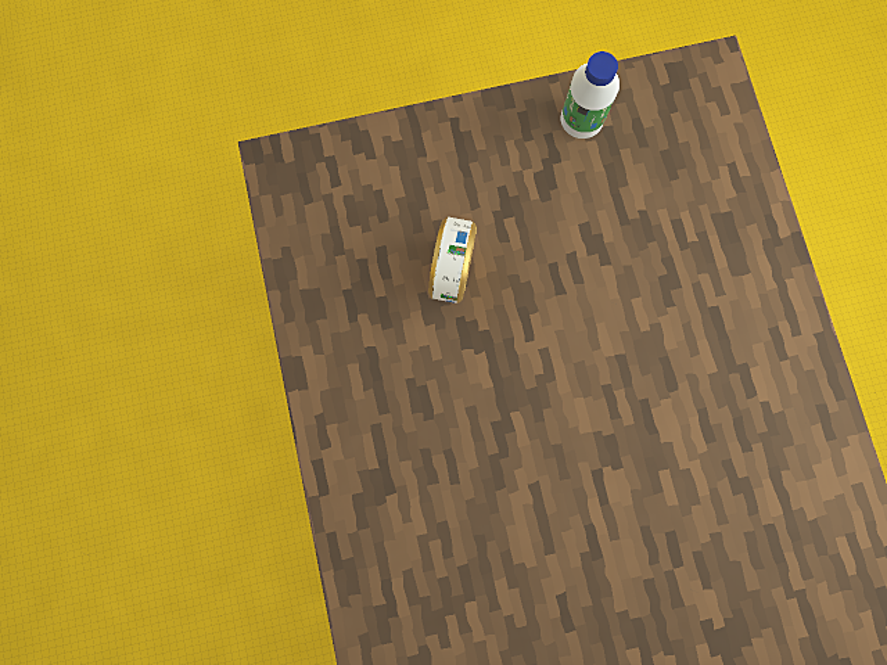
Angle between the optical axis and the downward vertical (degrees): 11 degrees
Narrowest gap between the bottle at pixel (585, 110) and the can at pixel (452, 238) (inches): 6.4 inches
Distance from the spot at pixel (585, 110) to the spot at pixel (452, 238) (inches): 8.0 inches
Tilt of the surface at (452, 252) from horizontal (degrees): 6 degrees
